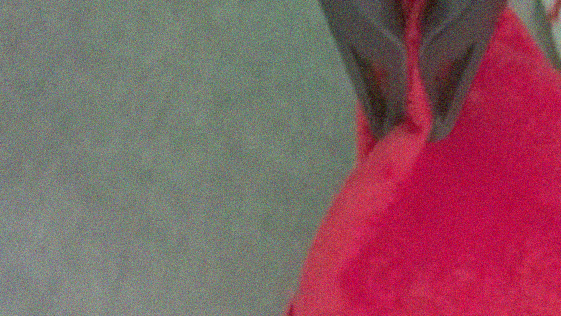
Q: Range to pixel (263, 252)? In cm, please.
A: It's about 16.3 cm away.
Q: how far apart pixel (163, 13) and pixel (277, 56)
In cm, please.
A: Estimated: 3.8 cm.
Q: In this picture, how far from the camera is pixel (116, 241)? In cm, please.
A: Depth: 17.6 cm.
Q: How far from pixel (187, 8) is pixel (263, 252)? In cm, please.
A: The distance is about 7.8 cm.
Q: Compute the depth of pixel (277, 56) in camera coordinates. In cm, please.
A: 16.9 cm.
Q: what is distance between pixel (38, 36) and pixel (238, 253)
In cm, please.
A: Around 9.2 cm, point to point.
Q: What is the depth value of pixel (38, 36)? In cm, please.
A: Roughly 19.1 cm from the viewpoint.
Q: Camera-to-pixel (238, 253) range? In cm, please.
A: The camera is 16.6 cm from pixel (238, 253).
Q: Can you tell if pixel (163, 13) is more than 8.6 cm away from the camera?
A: yes
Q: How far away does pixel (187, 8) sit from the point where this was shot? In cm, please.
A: About 17.8 cm from the camera.
